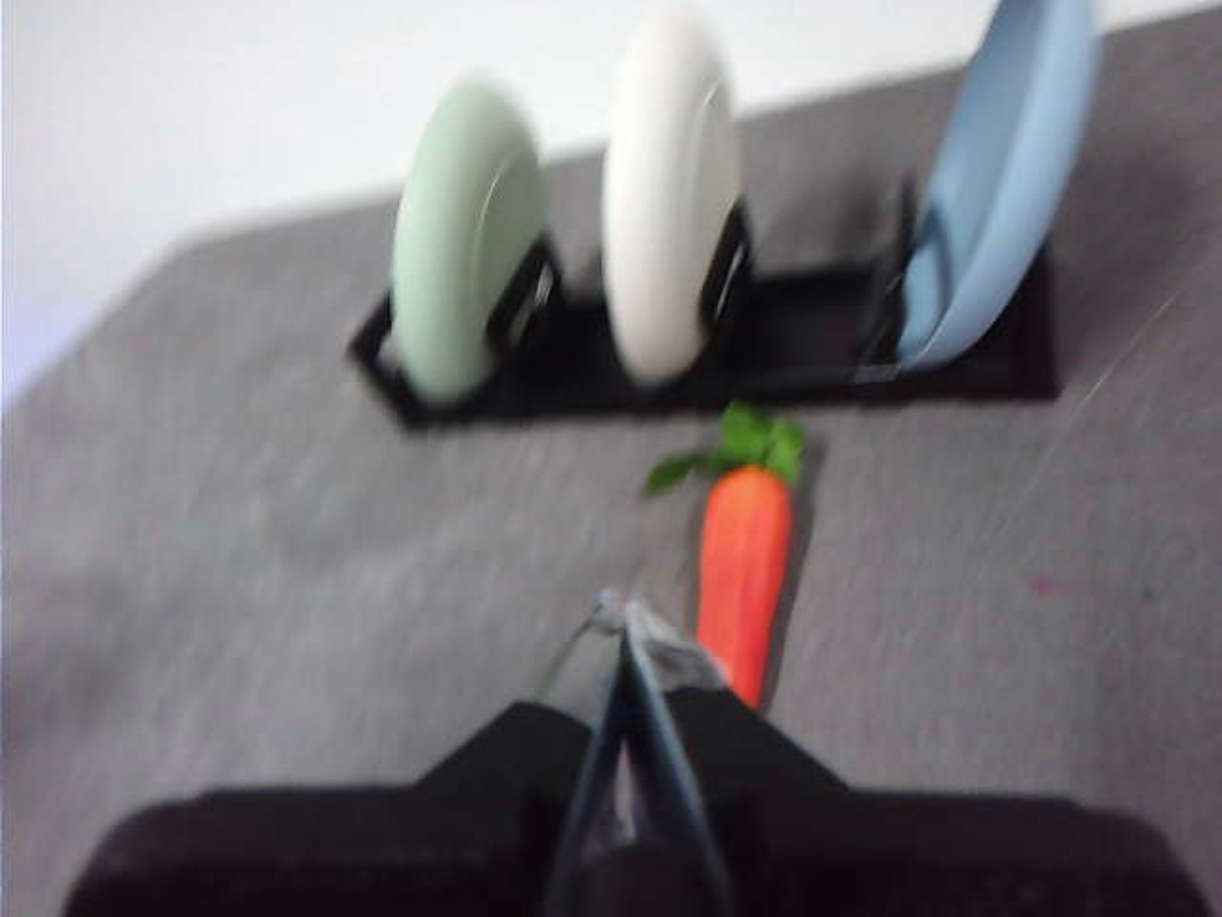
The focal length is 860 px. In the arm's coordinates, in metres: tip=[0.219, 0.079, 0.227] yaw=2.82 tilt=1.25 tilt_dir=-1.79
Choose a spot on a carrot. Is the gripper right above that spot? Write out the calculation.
Carrot: at (745, 574)
Going straight down, the gripper lands: below the image
Offset right in the image: about 0.001 m
Offset up in the image: about 0.166 m
Image right, in the arm's axes = (cos(yaw), sin(yaw)) = (cos(2.82), sin(2.82)) = (-0.949, 0.316)
Image up, in the arm's axes = (-sin(yaw), cos(yaw)) = (-0.316, -0.949)
Move = offset right * image right + offset up * image up = 0.001 * (-0.949, 0.316) + 0.166 * (-0.316, -0.949) = (-0.053, -0.157) m
Target = tip + move = (0.219, 0.079) + (-0.053, -0.157) = (0.166, -0.078) m
Length of the move = sqrt((-0.053)^2 + (-0.157)^2) = 0.166 m
Lined up (within 0.02 m)? 0.166 >= 0.02, so no
